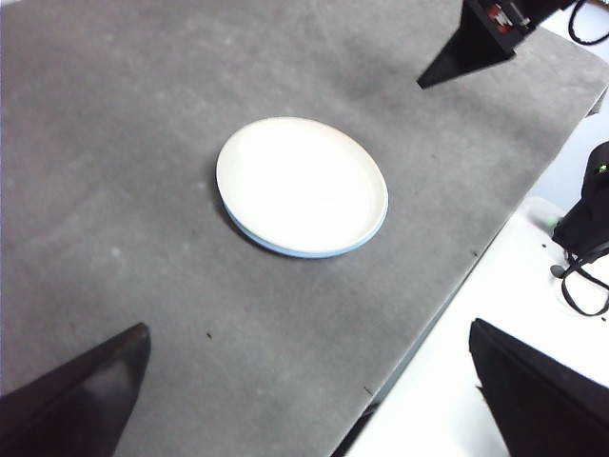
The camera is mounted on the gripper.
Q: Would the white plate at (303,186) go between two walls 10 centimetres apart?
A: No
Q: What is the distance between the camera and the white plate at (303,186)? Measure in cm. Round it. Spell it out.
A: Fifty-three centimetres
